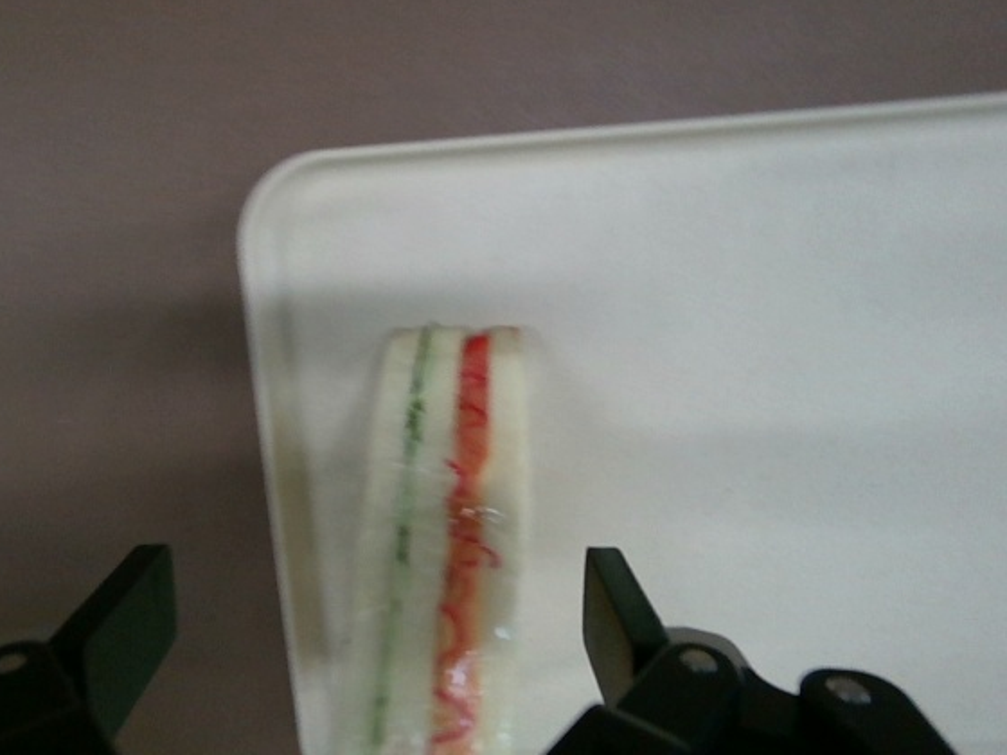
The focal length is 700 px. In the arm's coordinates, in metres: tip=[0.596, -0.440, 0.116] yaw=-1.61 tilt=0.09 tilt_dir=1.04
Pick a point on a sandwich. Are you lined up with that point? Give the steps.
Sandwich: pixel (450, 541)
Spot straight below the gripper: (414, 468)
Gap right in the picture ≈ 0.013 m
Gap up in the picture ≈ -0.018 m
Picture right, in the arm's axes = (cos(yaw), sin(yaw)) = (cos(-1.61), sin(-1.61)) = (-0.039, -0.999)
Picture up, in the arm's axes = (-sin(yaw), cos(yaw)) = (0.999, -0.039)
Move = gap right × picture right + gap up × picture up = 0.013 × (-0.039, -0.999) + (-0.018) × (0.999, -0.039) = (-0.018, -0.012) m
Goal = tip + move = (0.596, -0.440) + (-0.018, -0.012) = (0.578, -0.452) m
Length of the move = √((-0.018)² + (-0.012)²) = 0.022 m
Lined up (within 0.02 m)? 0.022 ≥ 0.02, so no
